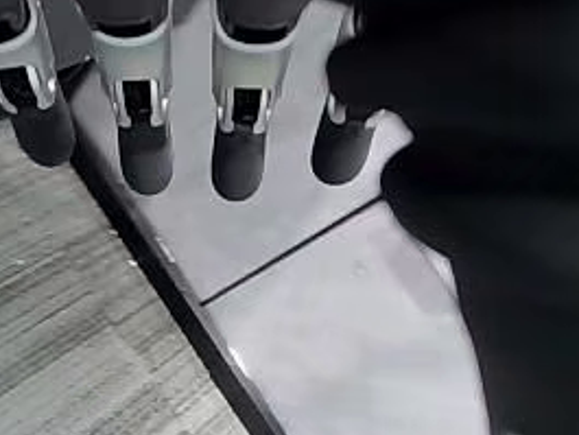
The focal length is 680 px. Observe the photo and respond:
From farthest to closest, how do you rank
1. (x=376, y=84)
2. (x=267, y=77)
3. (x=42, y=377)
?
(x=42, y=377) > (x=267, y=77) > (x=376, y=84)

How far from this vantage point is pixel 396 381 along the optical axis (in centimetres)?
63.1

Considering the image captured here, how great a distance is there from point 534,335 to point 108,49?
0.109 meters

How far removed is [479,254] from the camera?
7.4cm

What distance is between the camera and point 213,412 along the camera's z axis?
74.1 centimetres

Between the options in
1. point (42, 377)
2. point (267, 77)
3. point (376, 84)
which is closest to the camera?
point (376, 84)

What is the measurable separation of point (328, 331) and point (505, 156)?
601mm

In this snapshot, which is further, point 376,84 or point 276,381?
point 276,381

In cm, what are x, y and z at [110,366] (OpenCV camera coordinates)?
(-18.6, 15.4, 68.0)

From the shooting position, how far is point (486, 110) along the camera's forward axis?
66mm

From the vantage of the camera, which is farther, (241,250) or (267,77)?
(241,250)

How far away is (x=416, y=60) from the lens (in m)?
0.069

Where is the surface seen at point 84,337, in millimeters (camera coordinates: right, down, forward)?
(-211, 123, 672)

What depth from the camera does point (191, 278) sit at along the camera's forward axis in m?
0.746

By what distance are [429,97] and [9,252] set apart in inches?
26.21

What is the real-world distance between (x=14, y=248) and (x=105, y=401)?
0.598 feet

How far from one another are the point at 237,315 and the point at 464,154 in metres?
0.668

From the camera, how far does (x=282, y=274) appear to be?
660 millimetres

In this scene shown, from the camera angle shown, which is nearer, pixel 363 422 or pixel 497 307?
pixel 497 307

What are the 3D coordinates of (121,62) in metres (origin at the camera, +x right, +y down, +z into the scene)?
(-0.037, -0.034, 0.151)

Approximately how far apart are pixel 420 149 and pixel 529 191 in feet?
0.041

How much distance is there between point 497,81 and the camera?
6.4cm

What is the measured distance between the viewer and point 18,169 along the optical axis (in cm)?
69.8
